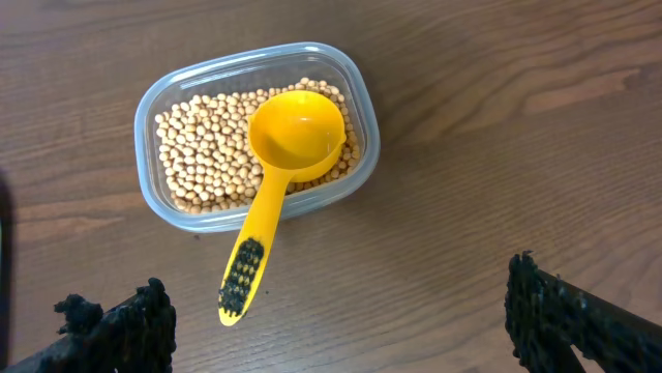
the point at <430, 314> range from camera (centimeters) = 26
the point at <373, 46> camera distance (centimeters) = 33
the point at <416, 32> vs the point at <489, 200> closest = point at <489, 200>
